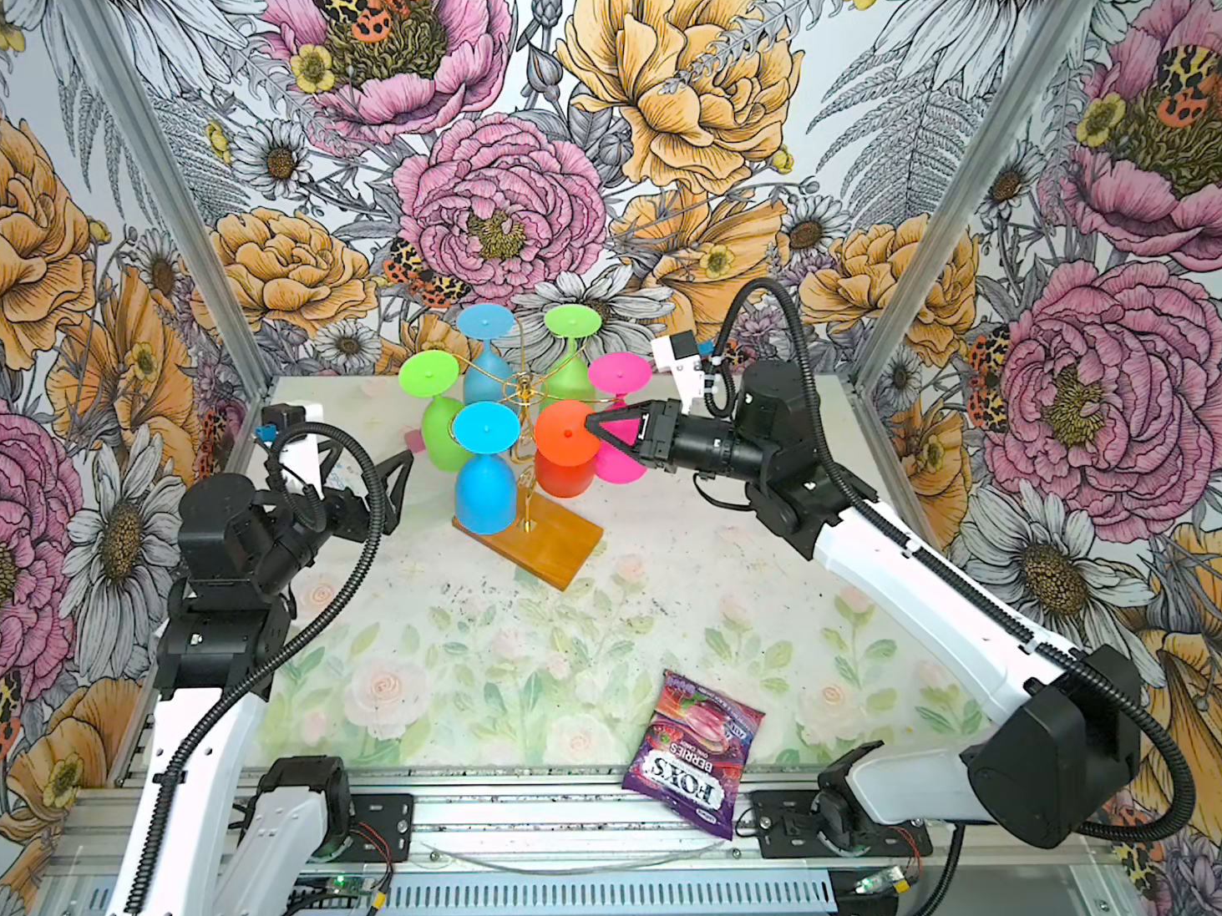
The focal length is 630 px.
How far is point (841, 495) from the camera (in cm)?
54.4
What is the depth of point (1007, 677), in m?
0.43
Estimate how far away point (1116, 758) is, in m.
0.43
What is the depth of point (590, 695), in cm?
85.9
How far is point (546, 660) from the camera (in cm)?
88.7
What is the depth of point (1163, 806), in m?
0.69
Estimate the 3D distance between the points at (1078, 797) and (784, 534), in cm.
25.5
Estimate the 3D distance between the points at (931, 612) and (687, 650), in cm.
46.5
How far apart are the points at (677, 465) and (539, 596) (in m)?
0.38
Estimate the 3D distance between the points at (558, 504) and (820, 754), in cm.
49.9
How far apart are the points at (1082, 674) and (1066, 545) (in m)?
0.51
